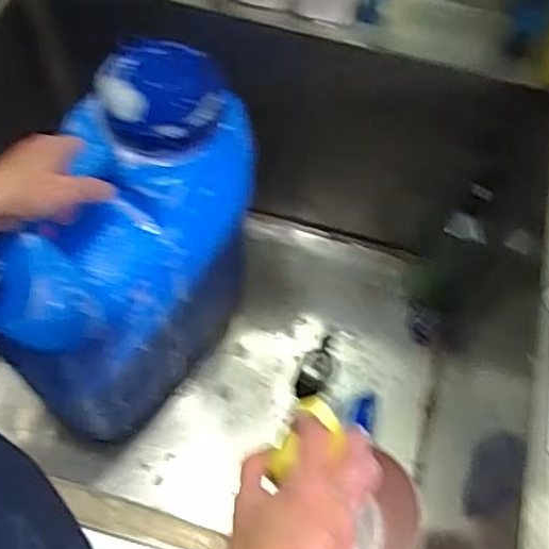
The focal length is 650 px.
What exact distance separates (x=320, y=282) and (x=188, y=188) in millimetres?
449

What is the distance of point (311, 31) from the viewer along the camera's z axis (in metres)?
0.727

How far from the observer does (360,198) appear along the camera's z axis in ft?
3.268

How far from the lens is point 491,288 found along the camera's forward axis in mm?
935

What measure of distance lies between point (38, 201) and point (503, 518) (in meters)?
0.681

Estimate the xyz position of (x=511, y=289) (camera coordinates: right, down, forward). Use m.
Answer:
(0.332, 0.022, 0.921)

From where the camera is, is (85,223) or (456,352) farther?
(456,352)

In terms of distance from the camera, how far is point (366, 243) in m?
1.064

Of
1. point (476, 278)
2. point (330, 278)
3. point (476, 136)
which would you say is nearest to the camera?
point (476, 136)

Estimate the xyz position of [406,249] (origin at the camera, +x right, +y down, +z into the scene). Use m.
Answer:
(0.210, -0.040, 1.042)

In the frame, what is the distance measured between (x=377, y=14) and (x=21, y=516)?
25.66 inches

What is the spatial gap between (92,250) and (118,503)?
0.230m

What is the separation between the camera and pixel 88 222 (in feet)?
1.942

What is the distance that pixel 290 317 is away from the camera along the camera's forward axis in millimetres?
1026

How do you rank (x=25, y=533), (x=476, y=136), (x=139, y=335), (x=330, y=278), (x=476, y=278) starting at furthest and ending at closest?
(x=330, y=278), (x=476, y=278), (x=476, y=136), (x=139, y=335), (x=25, y=533)

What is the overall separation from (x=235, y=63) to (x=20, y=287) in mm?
419

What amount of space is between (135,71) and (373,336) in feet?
1.799

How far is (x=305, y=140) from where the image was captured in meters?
0.930

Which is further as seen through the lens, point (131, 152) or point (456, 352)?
point (456, 352)

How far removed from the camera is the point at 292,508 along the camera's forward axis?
408 millimetres

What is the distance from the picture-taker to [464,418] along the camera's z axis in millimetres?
928

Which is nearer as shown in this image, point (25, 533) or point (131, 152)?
point (25, 533)

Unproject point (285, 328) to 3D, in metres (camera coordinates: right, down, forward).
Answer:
(0.017, 0.084, 1.020)
